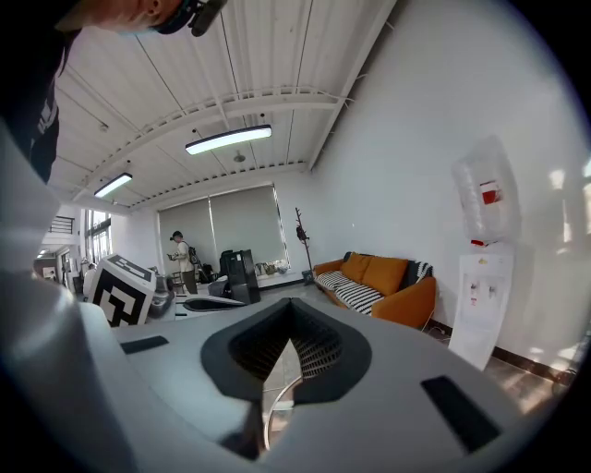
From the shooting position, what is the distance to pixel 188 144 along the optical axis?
1393mm

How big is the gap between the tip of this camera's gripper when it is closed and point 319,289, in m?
2.74

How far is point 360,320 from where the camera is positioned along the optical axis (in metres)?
0.07

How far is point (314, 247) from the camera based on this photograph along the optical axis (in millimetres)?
3265

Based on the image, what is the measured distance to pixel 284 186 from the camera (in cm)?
337.0

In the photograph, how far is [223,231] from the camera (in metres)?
3.27

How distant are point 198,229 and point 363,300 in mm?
3808

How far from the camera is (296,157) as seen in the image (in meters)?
3.03

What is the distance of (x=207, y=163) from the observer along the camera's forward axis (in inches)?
94.56

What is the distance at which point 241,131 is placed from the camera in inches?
57.98

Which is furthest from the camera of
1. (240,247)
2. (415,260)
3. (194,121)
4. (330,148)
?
(240,247)

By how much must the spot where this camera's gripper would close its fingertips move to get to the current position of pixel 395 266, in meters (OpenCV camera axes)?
(1.031, 0.284, 1.070)

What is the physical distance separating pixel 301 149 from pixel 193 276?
3736mm

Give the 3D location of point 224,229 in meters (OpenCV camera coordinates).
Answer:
(-1.684, -0.075, 3.279)

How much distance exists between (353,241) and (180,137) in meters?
3.21

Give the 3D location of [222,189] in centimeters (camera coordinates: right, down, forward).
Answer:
(-179.0, -109.0, 325.4)

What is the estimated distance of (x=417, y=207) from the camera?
3.198ft

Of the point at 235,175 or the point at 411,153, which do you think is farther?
the point at 235,175

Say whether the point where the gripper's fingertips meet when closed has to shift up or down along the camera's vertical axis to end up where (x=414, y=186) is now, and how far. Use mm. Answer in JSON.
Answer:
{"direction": "up", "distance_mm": 464}

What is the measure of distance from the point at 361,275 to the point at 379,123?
177.2 cm

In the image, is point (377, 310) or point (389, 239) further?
point (389, 239)

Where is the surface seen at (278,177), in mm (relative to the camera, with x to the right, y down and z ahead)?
(-351, -1382, 3366)

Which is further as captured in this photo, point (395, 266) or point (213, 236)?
point (213, 236)

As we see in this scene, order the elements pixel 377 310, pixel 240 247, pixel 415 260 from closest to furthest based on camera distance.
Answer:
pixel 377 310 < pixel 415 260 < pixel 240 247

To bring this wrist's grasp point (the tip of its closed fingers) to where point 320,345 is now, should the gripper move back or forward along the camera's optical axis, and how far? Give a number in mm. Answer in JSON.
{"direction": "back", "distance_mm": 40}

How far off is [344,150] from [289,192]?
1747 mm

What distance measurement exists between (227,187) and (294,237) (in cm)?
210.1
